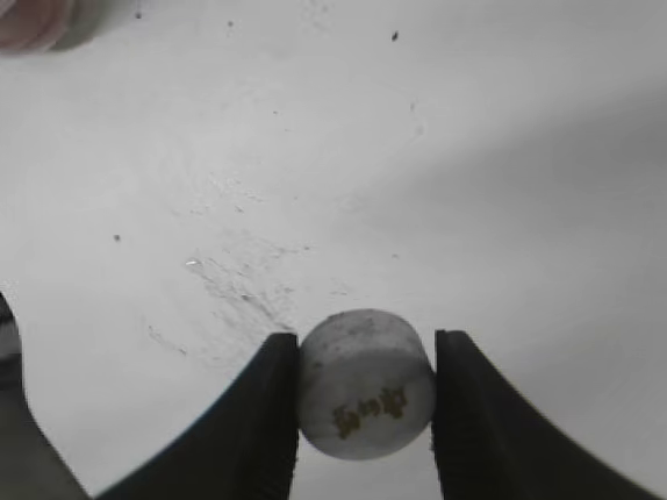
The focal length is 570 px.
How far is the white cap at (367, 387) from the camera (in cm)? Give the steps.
Physical span ≈ 3.0 cm
Edges: (367, 309), (367, 459)
Apparent span = 459 - 309 = 150 px
Depth = focal length · physical span / apparent span = 570 · 3.0 / 150 = 11.4 cm
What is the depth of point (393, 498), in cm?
29.0
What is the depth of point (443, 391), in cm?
10.5
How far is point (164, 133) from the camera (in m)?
0.247
